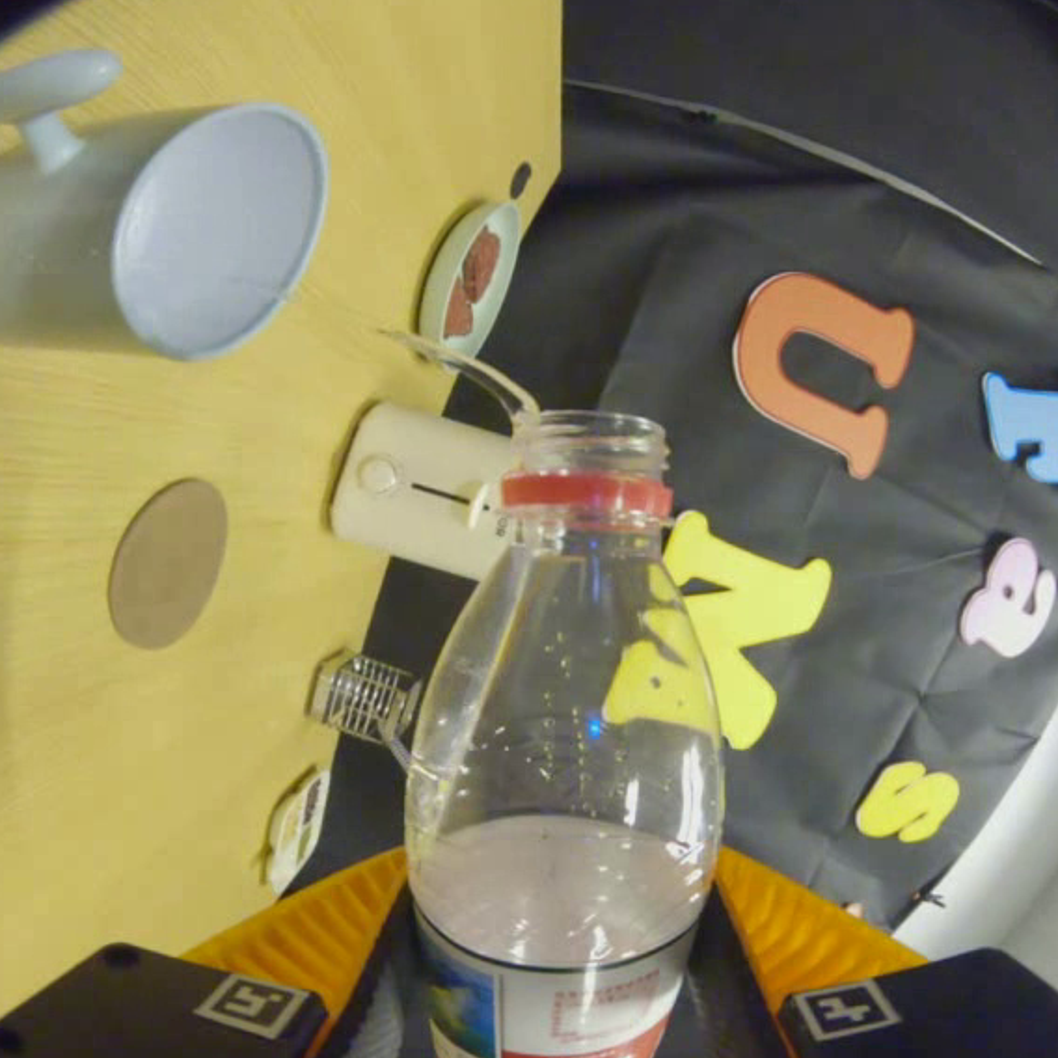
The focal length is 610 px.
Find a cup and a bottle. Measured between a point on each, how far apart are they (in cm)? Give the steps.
Cup: at (122, 239), depth: about 9.0 cm
Bottle: at (569, 732), depth: about 9.6 cm
Difference in the image plane: about 16.4 cm
Depth difference = 9.6 - 9.0 = 0.6 cm
Total distance = sqrt(difference in the image plane^2 + depth difference^2) = sqrt(16.4^2 + 0.6^2) = 16.4 cm
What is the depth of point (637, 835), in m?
0.095
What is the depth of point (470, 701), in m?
0.101
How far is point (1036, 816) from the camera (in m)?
1.253
